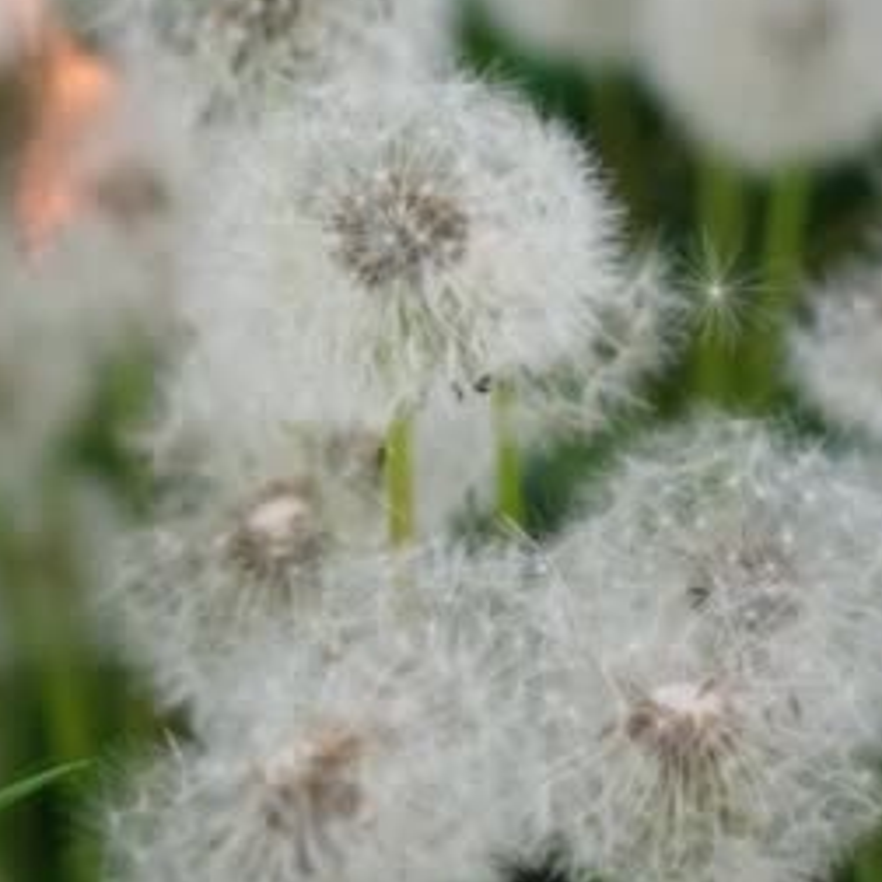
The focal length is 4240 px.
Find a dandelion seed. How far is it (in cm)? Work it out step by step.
Pixel: (397, 253)
Opposite edges: (187, 302), (607, 204)
Size in pixels = √((607 - 187)² + (302 - 204)²) = 431 px
Actual size ≈ 4.4 cm
Depth = focal length × actual size / size in pixels = 4240 × 4.4 / 431 = 43.3 cm
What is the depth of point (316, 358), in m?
0.429
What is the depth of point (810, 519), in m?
0.437
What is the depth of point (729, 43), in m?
0.601
